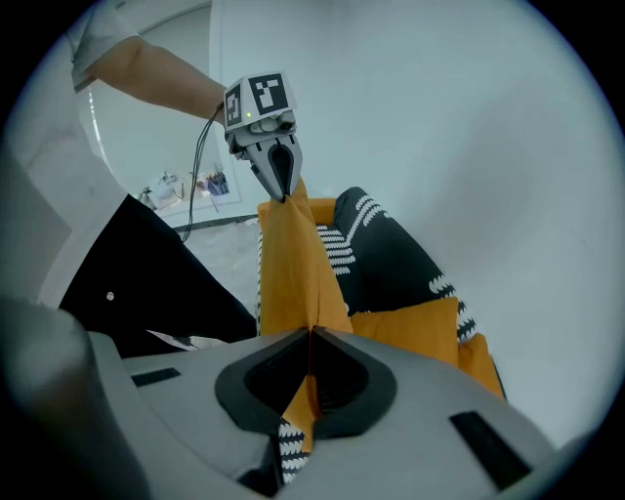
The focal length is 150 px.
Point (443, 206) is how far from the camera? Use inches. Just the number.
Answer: 15.4
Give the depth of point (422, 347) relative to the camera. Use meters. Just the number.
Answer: 0.258
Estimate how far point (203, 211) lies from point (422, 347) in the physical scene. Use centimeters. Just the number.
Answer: 208.3
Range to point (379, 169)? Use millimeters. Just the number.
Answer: 693
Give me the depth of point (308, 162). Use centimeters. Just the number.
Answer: 131.7
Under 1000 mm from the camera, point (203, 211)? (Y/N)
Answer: N.
